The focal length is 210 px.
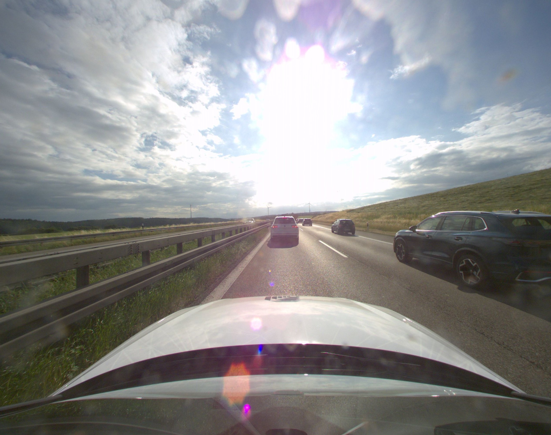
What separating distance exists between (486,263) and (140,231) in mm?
28132

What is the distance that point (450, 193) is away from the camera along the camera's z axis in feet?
221

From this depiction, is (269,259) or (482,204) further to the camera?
(482,204)

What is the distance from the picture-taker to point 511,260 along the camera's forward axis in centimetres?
362

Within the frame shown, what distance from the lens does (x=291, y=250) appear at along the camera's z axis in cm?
1004

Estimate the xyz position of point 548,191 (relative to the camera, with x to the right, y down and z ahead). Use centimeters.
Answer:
(4116, -381, 3112)

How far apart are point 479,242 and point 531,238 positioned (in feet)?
2.59

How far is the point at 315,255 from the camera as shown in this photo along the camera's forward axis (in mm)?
8268

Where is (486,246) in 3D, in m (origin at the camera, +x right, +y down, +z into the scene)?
(4.09, 0.56, 4.04)

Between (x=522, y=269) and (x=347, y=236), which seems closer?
(x=522, y=269)

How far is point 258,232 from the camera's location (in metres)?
17.0

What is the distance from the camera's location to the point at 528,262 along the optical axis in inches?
136

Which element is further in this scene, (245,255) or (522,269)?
(245,255)

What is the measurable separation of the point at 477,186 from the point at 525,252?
92154 mm

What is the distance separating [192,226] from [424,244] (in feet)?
124

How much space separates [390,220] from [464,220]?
32.6 meters

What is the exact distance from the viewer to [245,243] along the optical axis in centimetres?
1048

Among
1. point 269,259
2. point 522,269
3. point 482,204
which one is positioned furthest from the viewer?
point 482,204

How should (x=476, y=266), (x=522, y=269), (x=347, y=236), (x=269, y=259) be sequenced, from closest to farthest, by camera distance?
(x=522, y=269)
(x=476, y=266)
(x=269, y=259)
(x=347, y=236)

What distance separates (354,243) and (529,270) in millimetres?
9089

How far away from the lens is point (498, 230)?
403 centimetres

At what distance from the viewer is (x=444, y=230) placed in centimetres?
530

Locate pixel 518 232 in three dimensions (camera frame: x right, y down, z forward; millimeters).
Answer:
(4263, 270, 3647)
